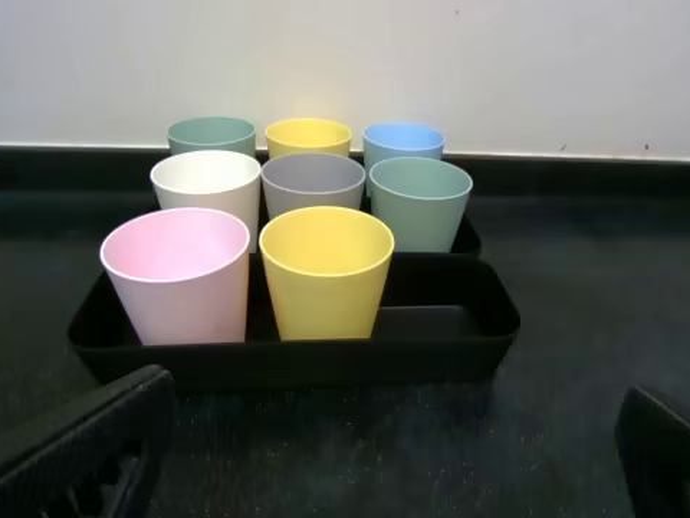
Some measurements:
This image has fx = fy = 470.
Suppose the pink cup located at (173, 253) leans over sideways onto the yellow cup located at (327, 243). Which side of the pink cup located at (173, 253) should be propped, right or left, camera's view? Answer in JSON. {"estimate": "right"}
If a spotlight sweeping sideways lit the pink cup located at (173, 253) first and then the green cup located at (406, 182), which way was it moving, right or left? Answer in JSON. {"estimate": "right"}
